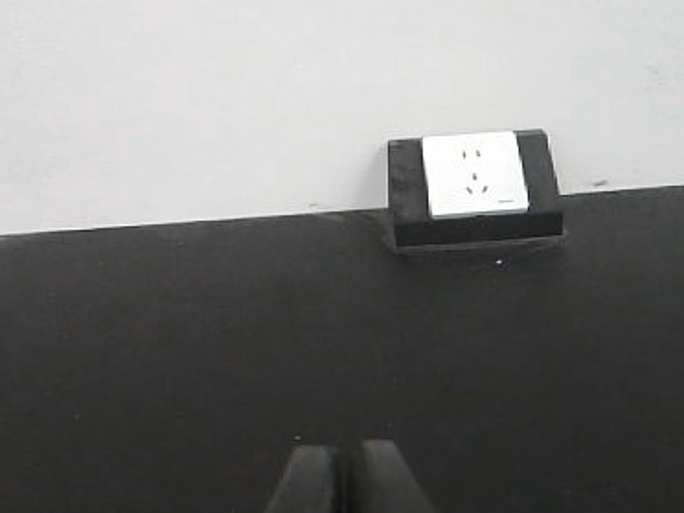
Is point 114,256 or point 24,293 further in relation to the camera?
point 114,256

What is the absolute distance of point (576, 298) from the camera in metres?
0.686

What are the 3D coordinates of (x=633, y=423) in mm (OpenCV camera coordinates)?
(176, 102, 548)

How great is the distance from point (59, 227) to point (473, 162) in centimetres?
39.2

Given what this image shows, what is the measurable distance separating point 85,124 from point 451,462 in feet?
1.567

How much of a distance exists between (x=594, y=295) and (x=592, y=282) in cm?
2.1

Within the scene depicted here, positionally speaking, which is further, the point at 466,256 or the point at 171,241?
the point at 171,241

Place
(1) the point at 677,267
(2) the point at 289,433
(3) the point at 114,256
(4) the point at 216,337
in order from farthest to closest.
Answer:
(3) the point at 114,256
(1) the point at 677,267
(4) the point at 216,337
(2) the point at 289,433

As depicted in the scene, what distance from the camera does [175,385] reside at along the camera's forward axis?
617 millimetres

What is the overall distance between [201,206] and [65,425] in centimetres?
32.0

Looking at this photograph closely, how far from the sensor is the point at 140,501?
0.515 meters

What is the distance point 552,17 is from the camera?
0.788 meters

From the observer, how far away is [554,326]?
65.3 centimetres

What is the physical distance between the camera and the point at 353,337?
0.657m

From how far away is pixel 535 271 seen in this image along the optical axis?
730mm

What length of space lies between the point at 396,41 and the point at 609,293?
28.6 centimetres

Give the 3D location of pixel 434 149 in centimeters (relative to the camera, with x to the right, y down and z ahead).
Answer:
(8.3, -9.5, 80.8)

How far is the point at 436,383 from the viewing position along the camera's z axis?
23.52 inches

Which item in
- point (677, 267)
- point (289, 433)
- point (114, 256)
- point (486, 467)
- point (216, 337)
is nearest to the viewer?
point (486, 467)

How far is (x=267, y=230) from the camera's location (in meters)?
0.828

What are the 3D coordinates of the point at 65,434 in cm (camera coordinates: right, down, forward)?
(-17.6, 11.4, 57.5)

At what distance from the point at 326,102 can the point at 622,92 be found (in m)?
0.267

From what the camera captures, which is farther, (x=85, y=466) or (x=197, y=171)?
(x=197, y=171)
